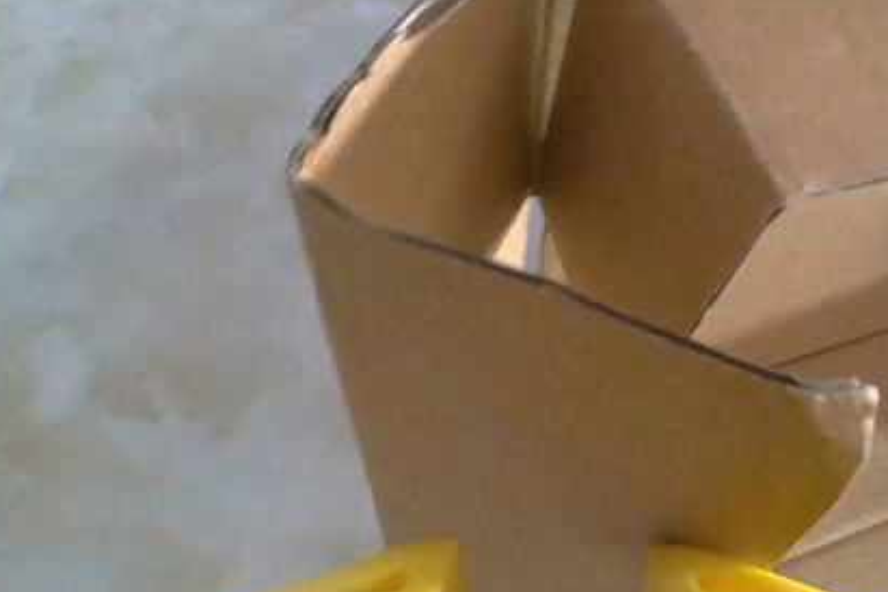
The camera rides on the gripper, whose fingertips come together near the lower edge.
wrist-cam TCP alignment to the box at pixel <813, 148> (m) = right: 0.023, up: 0.048
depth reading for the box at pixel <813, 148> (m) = 0.078
